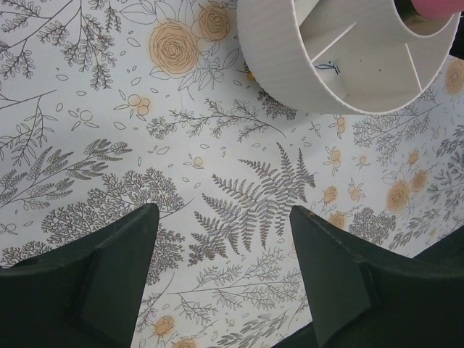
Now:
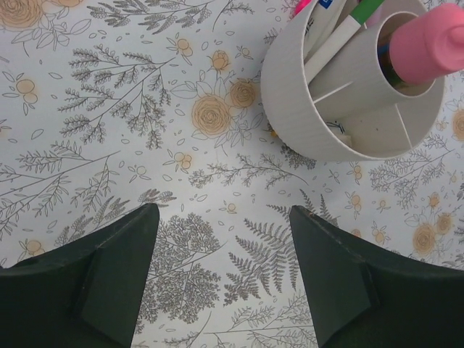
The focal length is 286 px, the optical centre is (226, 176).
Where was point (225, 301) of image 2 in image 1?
[190, 261]
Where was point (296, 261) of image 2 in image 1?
[267, 219]
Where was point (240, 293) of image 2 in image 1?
[206, 253]
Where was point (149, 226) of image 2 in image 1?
on the gripper
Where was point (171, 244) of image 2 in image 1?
[127, 203]
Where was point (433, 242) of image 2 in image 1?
[405, 199]
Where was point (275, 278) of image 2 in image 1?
[244, 237]
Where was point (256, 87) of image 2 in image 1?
[231, 14]
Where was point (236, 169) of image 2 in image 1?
[204, 117]
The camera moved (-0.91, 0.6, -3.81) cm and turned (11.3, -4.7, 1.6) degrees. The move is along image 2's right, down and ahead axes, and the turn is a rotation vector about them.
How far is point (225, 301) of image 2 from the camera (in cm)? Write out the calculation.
Same point in image 1: (190, 261)
Lens distortion: small
Without the rotation = (190, 261) rotated by (-11.3, 4.7, -1.6) degrees = (215, 327)
Shift in y = 327 - 301 = 26 px
Pixels from centre = 327 - 176 = 151 px
Depth = (focal length * move down - pixels from centre * move ahead) / shift = (286 * 0.6 - 151 * (-3.81)) / 26 = (171.6 - (-575.31)) / 26 = 746.91 / 26 = 28.7 cm
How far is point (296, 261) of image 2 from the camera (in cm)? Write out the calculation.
Same point in image 1: (267, 219)
Lens distortion: small
Without the rotation = (267, 219) rotated by (-11.3, 4.7, -1.6) degrees = (296, 279)
Shift in y = 279 - 261 = 18 px
Pixels from centre = 279 - 176 = 103 px
Depth = (focal length * move down - pixels from centre * move ahead) / shift = (286 * 0.6 - 103 * (-3.81)) / 18 = (171.6 - (-392.43)) / 18 = 564.03 / 18 = 31.3 cm
